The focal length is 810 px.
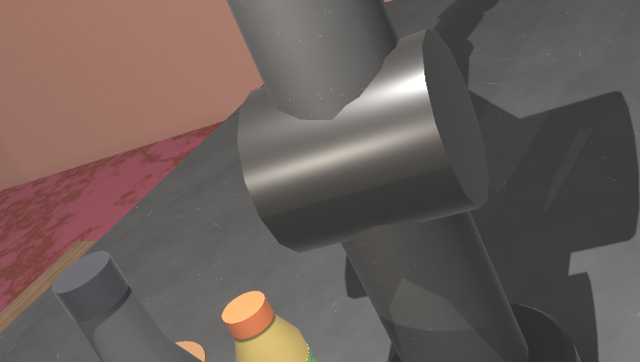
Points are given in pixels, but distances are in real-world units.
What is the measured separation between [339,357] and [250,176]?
258 millimetres

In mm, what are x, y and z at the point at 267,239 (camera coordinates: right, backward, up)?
(-54, -840, -61)

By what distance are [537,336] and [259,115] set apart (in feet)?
0.733

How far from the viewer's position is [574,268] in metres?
0.596

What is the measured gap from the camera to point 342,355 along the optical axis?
2.045 feet

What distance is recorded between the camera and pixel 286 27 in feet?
1.246

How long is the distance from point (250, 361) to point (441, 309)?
0.439 feet

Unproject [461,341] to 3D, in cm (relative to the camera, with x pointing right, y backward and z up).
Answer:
(7.8, -45.0, -8.8)

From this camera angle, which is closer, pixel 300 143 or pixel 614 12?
pixel 300 143

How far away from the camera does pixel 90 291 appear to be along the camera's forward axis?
35.8cm

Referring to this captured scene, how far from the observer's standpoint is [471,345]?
1.482 ft

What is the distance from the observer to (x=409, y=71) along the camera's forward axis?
38.3 cm

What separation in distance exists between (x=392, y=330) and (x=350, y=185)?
0.360 feet

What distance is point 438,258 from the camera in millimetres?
428

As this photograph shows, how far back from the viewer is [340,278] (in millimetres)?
718

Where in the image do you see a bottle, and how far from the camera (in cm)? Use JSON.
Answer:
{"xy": [274, 354], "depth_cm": 50.3}
